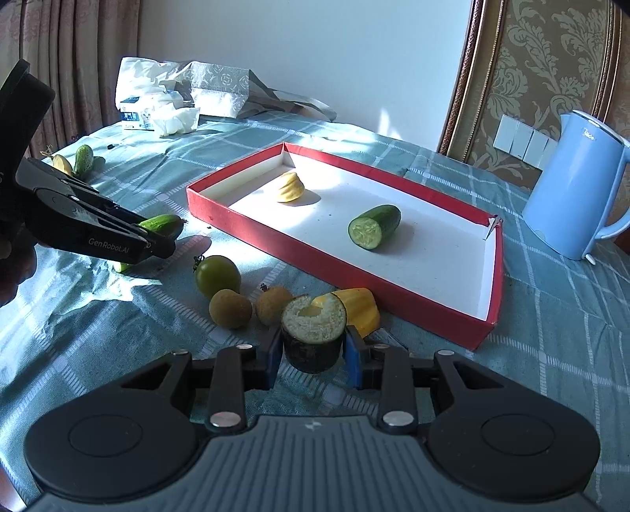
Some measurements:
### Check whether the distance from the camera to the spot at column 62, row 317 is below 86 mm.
no

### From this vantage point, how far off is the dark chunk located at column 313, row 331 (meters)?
0.13 m

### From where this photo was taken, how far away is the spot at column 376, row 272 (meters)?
0.27 m

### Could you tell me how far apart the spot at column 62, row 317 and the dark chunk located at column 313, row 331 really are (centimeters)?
21 cm

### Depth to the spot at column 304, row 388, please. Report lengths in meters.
0.18 m

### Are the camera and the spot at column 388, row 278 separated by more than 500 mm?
no

